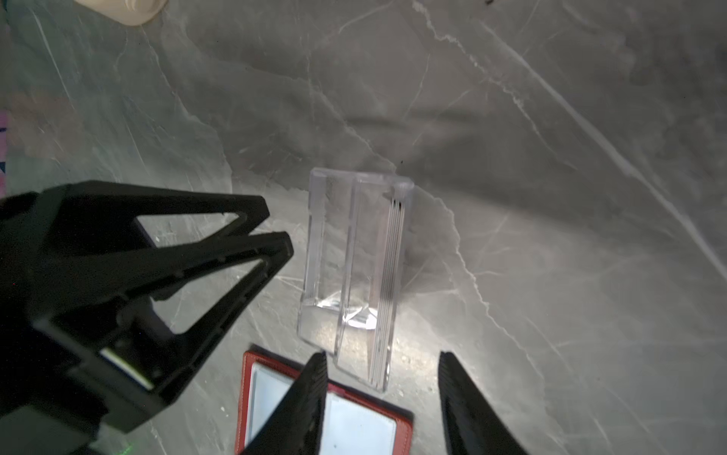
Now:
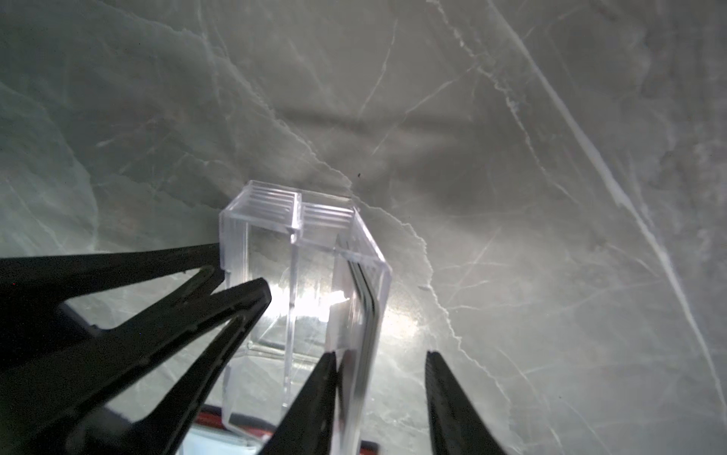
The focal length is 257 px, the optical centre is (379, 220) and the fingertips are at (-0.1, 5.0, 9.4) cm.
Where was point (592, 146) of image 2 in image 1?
[593, 127]
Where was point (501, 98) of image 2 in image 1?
[509, 98]
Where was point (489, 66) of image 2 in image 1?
[498, 76]
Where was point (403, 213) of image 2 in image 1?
[435, 189]
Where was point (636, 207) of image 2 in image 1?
[647, 177]
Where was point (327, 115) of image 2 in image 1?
[380, 120]
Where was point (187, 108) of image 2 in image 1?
[294, 124]
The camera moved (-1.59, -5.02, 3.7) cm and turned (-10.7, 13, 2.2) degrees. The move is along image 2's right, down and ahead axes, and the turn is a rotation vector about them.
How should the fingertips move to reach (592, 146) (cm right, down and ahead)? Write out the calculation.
Same point in image 1: (593, 127)
Lens distortion: small
With the camera's turn undone = (593, 127) rotated by (10.7, -13, -2.2) degrees = (517, 80)
Disparity in x = 517 − 592 = -75 px
Pixels from centre = 517 − 379 = 138 px
Depth = (focal length × move right − pixels from centre × move ahead) ÷ disparity = (257 × (-1.59) − 138 × 3.7) ÷ (-75) = (-408.63 − 510.6) ÷ (-75) = -919.23 ÷ (-75) = 12.3 cm
Right of the camera ≈ 10.2 cm
Down from the camera ≈ -3.3 cm
Offset = (right, down, depth) − fingertips = (10.2, -3.3, 12.3) − (-0.1, 5.0, 9.4) = (10.3, -8.3, 2.9) cm
Between the fingers? no
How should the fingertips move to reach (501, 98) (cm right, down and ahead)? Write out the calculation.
Same point in image 1: (509, 98)
Lens distortion: small
With the camera's turn undone = (509, 98) rotated by (10.7, -13, -2.2) degrees = (447, 43)
Disparity in y = 43 − 98 = -55 px
Pixels from centre = 43 − 220 = -177 px
Depth = (focal length × move down − pixels from centre × move ahead) ÷ disparity = (257 × (-5.02) − (-177) × 3.7) ÷ (-55) = (-1290.14 − (-654.9)) ÷ (-55) = -635.24 ÷ (-55) = 11.5 cm
Right of the camera ≈ 5.4 cm
Down from the camera ≈ -5.1 cm
Offset = (right, down, depth) − fingertips = (5.4, -5.1, 11.5) − (-0.1, 5.0, 9.4) = (5.5, -10.1, 2.1) cm
Between the fingers? no
